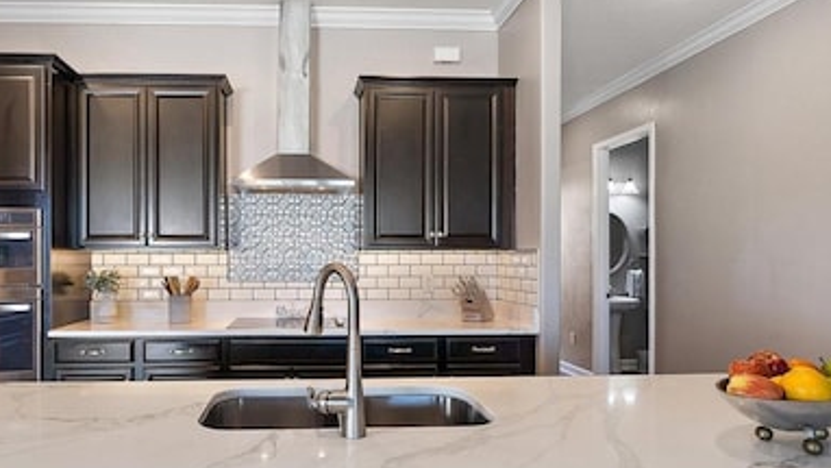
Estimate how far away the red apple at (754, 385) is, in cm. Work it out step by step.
Endpoints: (726, 382), (783, 391)
Real size ≈ 11.1 cm
Size in pixels = √((783 − 726)² + (391 − 382)²) = 58 px
Focal length ≈ 640 px
Depth = focal length × real size / size in pixels = 640 × 11.1 / 58 = 122.5 cm
